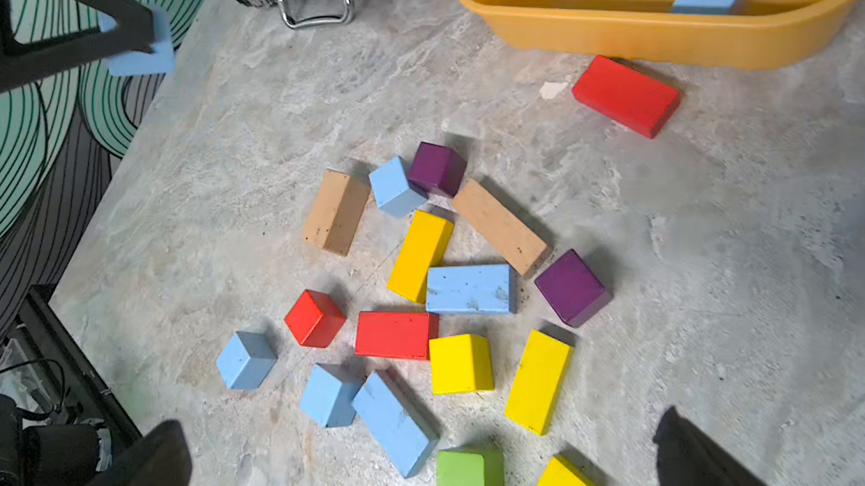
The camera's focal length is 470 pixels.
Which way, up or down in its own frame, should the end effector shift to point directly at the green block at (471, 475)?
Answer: You'd move down.
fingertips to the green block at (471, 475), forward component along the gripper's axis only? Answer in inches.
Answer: 4.1 inches in the pointing direction.
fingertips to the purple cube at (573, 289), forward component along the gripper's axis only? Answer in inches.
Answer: 6.0 inches in the pointing direction.
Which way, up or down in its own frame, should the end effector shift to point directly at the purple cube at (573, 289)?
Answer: The gripper should go down.
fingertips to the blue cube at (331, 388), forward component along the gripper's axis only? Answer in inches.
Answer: 6.5 inches in the pointing direction.
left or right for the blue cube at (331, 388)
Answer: My answer: left.
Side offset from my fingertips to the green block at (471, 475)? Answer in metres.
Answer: That's 0.033 metres to the right.
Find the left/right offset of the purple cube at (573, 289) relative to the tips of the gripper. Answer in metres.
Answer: Best guess: 0.091 metres to the right.
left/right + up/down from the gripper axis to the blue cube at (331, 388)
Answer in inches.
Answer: Shift 2.2 inches to the left and 6.9 inches down.
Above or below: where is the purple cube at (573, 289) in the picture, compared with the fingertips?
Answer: The purple cube at (573, 289) appears above the fingertips in the picture.
